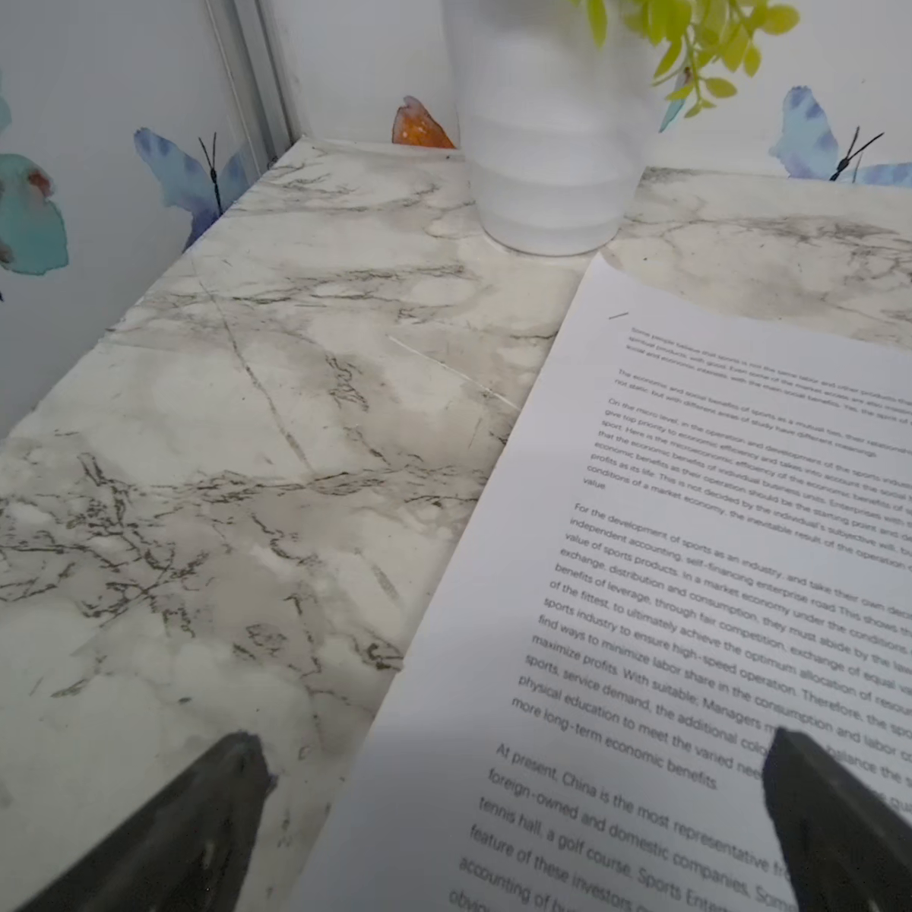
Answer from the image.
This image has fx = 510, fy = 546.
How far is it from the fingertips to the potted plant (mm)? Answer in a sentence. -> The straight-line distance between the gripper tips and the potted plant is 241 mm.
